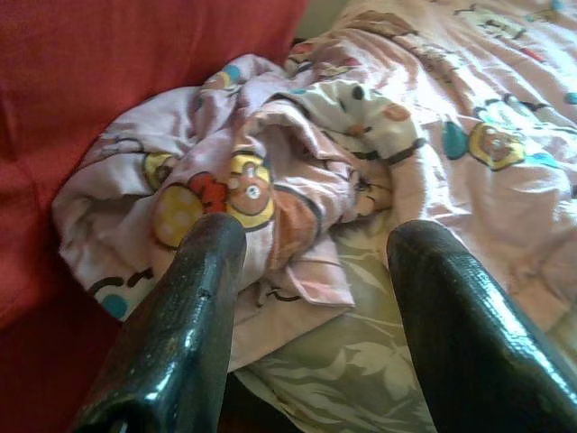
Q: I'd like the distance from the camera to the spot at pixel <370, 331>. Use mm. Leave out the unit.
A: 372
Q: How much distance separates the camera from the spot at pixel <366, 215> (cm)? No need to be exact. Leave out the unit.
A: 43
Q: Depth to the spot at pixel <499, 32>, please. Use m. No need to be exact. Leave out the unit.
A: 0.90
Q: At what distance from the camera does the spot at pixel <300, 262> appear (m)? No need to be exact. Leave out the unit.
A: 0.37
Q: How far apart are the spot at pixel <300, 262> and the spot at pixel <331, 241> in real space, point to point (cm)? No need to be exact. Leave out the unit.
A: 5
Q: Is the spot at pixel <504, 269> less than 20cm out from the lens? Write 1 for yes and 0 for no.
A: 0
